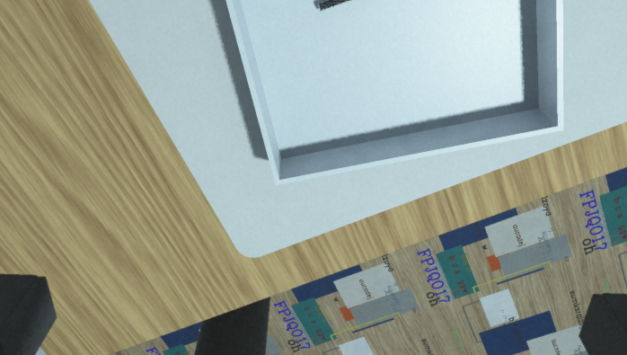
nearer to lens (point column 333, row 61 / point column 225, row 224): point column 333, row 61
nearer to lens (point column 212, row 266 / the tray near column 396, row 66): the tray near column 396, row 66
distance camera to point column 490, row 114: 0.422m
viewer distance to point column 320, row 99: 0.415m
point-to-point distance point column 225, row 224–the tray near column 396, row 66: 0.185m
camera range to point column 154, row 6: 0.386m
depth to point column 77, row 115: 0.421m
